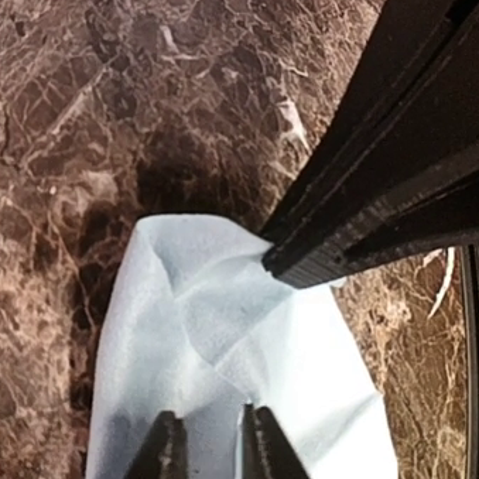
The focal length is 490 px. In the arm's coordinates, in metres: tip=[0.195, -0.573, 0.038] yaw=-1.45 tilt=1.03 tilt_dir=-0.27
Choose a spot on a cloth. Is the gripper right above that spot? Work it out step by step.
Cloth: pixel (205, 338)
Spot straight below the gripper: (170, 424)
Error right in the picture ≈ 0.008 m
Error up in the picture ≈ 0.022 m
Picture right, in the arm's axes = (cos(yaw), sin(yaw)) = (cos(-1.45), sin(-1.45)) = (0.121, -0.993)
Picture up, in the arm's axes = (-sin(yaw), cos(yaw)) = (0.993, 0.121)
Move = error right × picture right + error up × picture up = 0.008 × (0.121, -0.993) + 0.022 × (0.993, 0.121) = (0.023, -0.005) m
Goal = tip + move = (0.195, -0.573) + (0.023, -0.005) = (0.218, -0.578) m
Length of the move = √(0.023² + (-0.005)²) = 0.024 m
Lined up (within 0.02 m)? 0.024 ≥ 0.02, so no
